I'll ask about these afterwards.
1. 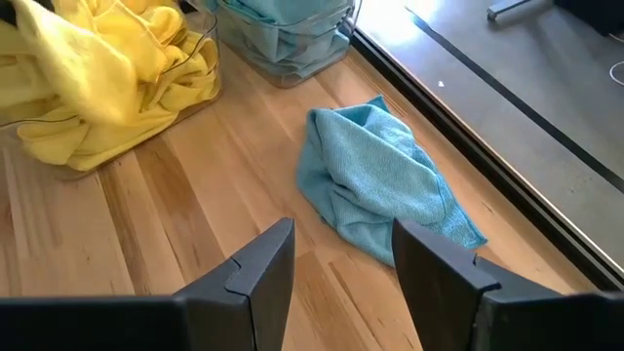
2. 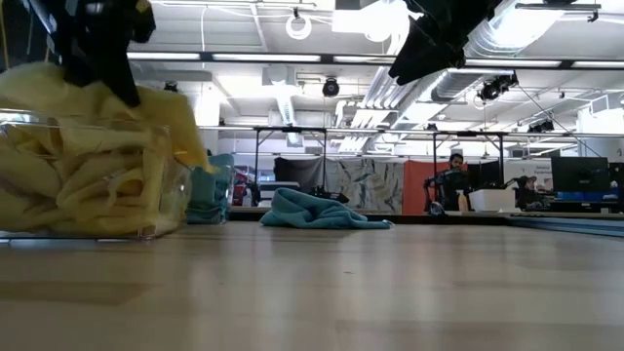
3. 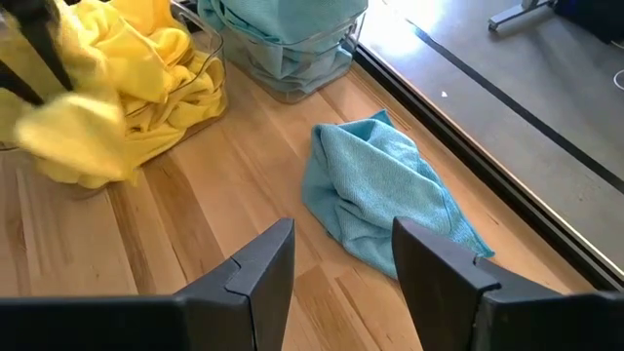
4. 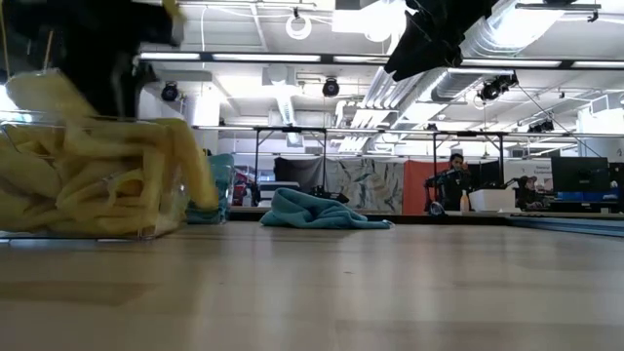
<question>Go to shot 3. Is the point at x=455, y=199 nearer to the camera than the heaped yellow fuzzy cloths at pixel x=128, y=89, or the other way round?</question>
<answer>the heaped yellow fuzzy cloths at pixel x=128, y=89</answer>
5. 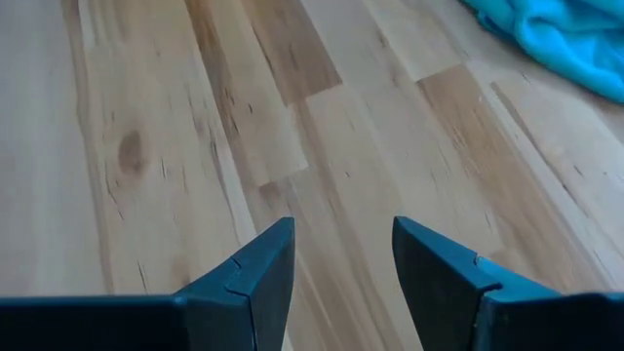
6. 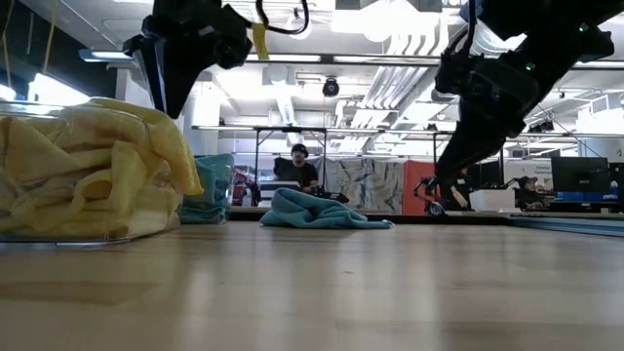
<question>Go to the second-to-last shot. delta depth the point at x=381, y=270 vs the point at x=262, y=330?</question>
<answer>0.108 metres</answer>
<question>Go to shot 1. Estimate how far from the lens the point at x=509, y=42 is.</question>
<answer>2.007 metres</answer>
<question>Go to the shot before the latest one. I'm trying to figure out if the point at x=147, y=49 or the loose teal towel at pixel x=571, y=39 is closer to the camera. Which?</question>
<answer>the loose teal towel at pixel x=571, y=39</answer>
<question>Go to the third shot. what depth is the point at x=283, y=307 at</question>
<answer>0.084 metres</answer>
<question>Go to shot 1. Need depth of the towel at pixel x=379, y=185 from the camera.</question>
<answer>0.344 metres</answer>
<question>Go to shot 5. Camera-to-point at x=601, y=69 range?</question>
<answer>0.200 metres</answer>
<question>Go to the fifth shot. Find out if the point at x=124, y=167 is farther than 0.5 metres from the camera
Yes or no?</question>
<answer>no</answer>
